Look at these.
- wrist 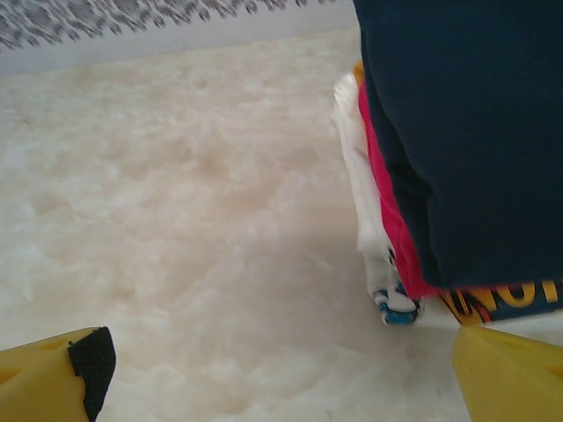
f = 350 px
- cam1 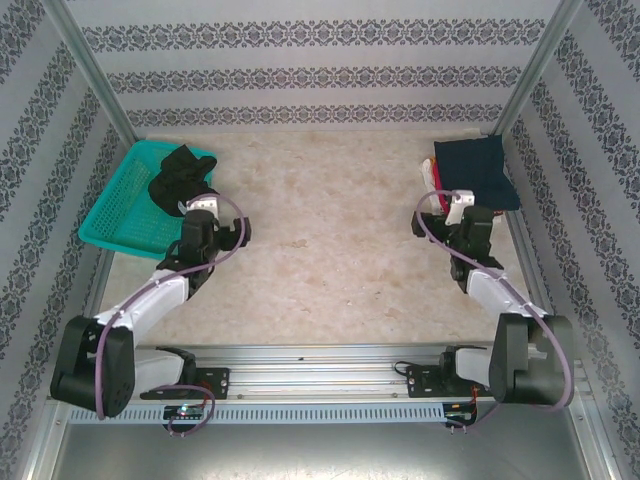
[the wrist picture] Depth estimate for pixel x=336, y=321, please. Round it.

Depth: 22 cm.

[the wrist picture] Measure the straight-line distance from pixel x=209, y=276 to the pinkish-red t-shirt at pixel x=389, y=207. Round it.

Approximately 14 cm.

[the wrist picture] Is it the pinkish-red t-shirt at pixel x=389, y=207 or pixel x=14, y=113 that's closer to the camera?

That's the pinkish-red t-shirt at pixel x=389, y=207.

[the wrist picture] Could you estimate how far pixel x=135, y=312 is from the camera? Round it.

Its depth is about 25 cm.

